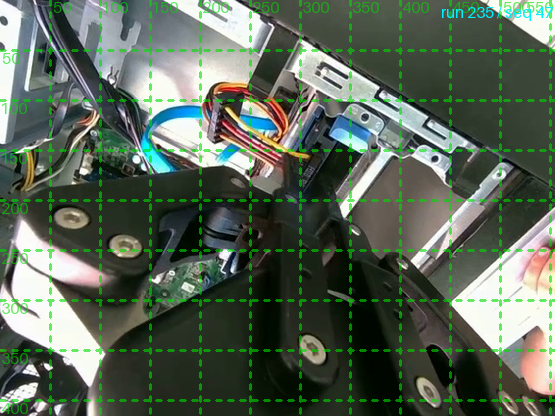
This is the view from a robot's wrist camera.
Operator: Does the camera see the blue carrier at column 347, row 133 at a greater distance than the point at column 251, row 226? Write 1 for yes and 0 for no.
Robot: 1
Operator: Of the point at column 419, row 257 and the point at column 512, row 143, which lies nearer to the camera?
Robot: the point at column 512, row 143
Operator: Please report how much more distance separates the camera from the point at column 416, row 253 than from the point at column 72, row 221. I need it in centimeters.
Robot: ~9.1 centimetres
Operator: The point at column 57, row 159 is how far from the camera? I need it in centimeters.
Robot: ~32.4 centimetres
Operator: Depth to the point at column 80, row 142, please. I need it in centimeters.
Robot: ~31.5 centimetres
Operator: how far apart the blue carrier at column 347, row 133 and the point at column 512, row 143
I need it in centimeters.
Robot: ~6.1 centimetres
